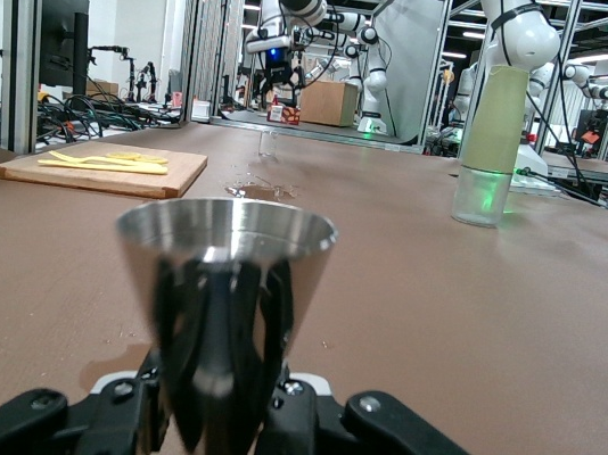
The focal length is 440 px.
To aim at the silver cup at x=227, y=262, where should the TCP go, across and up or down?
(A) right: 0.6 centimetres, up: 5.4 centimetres
(B) right: 0.6 centimetres, down: 5.4 centimetres
-> (A)
